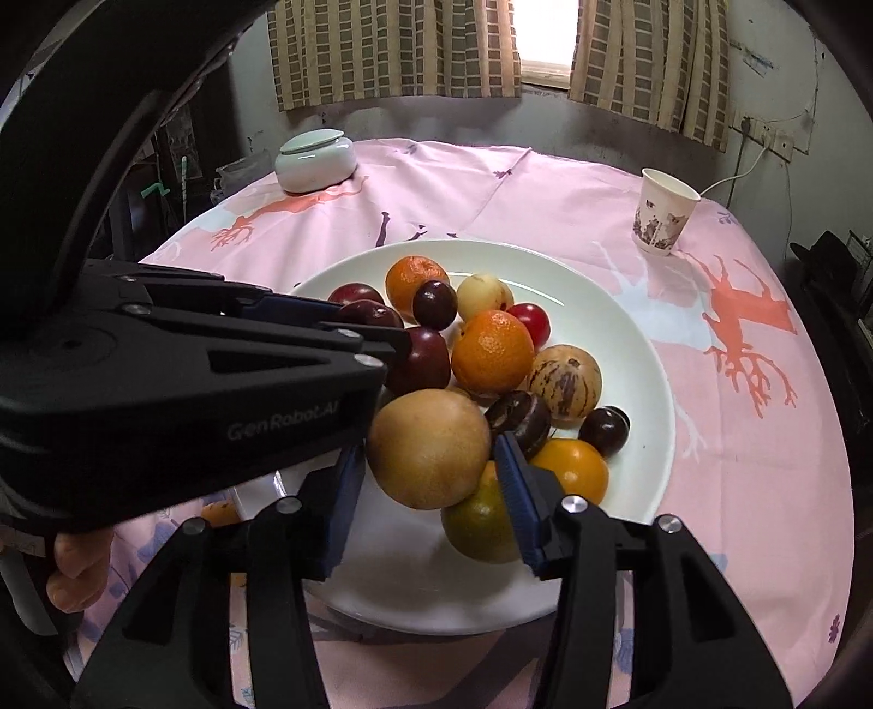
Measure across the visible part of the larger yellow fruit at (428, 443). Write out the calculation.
Real span ≈ 4.1 cm
Edges: (408, 506), (446, 390)
Apparent span = √((446 − 408)² + (506 − 390)²) = 122 px
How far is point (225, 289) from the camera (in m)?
0.110
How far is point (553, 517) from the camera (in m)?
0.072
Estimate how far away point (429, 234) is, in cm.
32.6
